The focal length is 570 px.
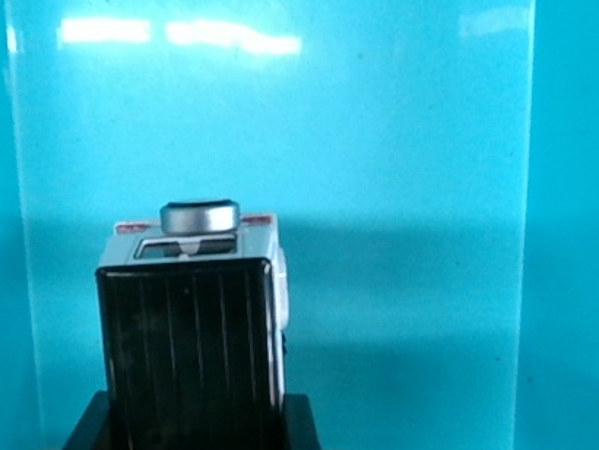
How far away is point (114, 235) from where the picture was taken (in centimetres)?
15.6

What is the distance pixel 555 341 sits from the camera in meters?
0.244

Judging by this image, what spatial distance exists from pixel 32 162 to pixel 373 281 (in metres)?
0.156

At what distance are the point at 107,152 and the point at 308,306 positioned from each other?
111 millimetres

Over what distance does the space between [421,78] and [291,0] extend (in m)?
0.064

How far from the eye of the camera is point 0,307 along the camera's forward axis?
0.210m

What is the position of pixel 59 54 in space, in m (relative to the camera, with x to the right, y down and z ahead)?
(-0.098, -0.070, 0.222)

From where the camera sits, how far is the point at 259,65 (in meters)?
0.237

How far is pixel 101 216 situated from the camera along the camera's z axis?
0.234 metres

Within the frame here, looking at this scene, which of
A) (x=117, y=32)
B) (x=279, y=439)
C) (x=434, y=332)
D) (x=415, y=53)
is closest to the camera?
(x=279, y=439)

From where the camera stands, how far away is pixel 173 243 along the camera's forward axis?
0.487 feet

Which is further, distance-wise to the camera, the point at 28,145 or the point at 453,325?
the point at 453,325

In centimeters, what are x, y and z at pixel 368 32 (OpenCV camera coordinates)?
(2.9, -8.1, 24.1)

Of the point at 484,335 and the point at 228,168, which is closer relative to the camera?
the point at 228,168

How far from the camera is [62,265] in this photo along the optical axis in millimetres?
234

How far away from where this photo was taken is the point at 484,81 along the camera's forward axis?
251 millimetres

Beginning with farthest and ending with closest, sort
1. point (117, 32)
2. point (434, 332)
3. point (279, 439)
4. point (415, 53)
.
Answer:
point (434, 332) > point (415, 53) > point (117, 32) > point (279, 439)

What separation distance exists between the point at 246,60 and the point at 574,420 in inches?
7.70

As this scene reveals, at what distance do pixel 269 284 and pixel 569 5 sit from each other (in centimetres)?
17.3

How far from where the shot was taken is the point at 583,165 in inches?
8.78

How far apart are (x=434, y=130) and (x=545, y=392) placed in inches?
4.79

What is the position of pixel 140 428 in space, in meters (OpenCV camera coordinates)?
(-0.040, 0.051, 0.139)

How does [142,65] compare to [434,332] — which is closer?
[142,65]
